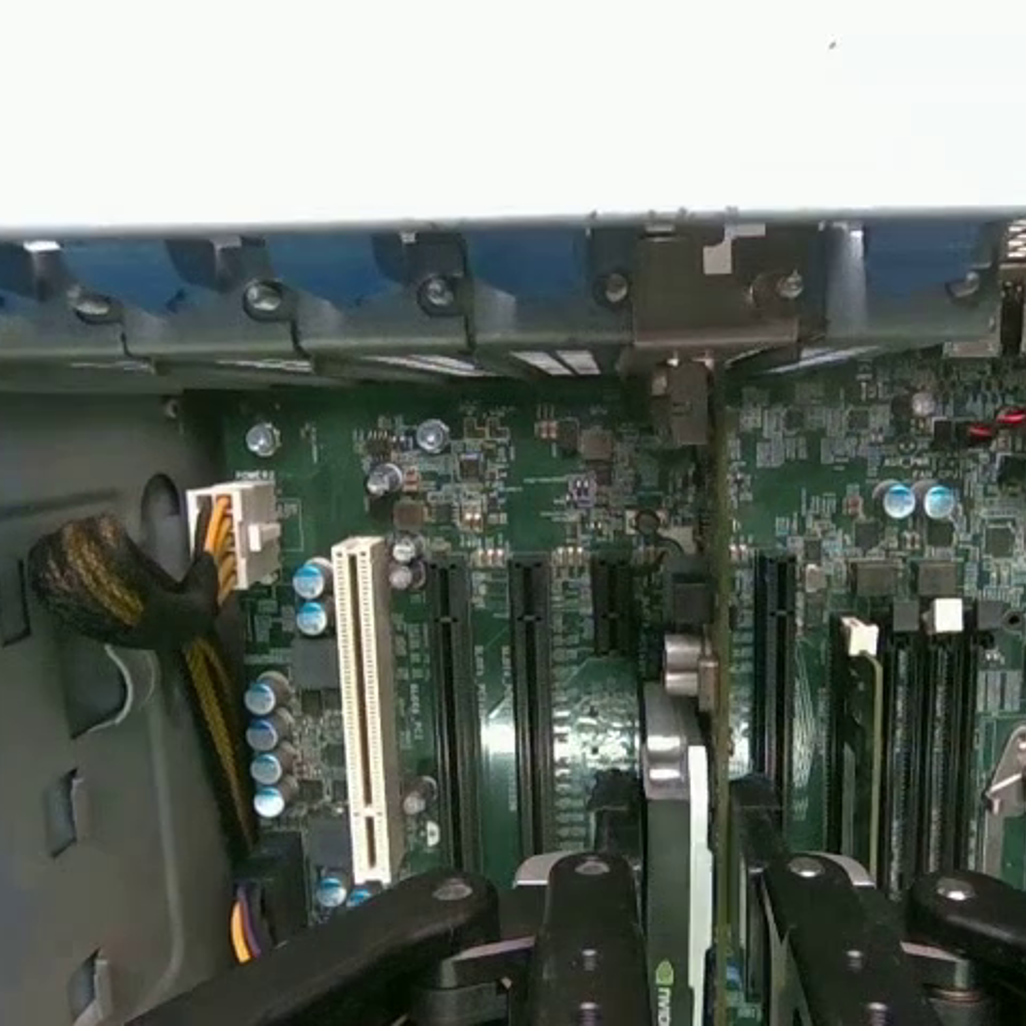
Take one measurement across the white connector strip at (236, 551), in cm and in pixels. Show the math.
True size ≈ 2.4 cm
Edges: (229, 484), (240, 588)
Size in pixels = sqrt((240 - 229)^2 + (588 - 484)^2) = 105 px
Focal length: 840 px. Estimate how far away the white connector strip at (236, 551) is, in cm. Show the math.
Distance = focal length * true size / size in pixels = 840 * 2.4 / 105 = 19.2 cm
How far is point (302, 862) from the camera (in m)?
0.22
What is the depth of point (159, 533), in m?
0.19
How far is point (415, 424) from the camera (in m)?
0.21
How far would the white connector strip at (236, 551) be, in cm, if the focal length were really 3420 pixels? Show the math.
Distance = focal length * true size / size in pixels = 3420 * 2.4 / 105 = 78.2 cm
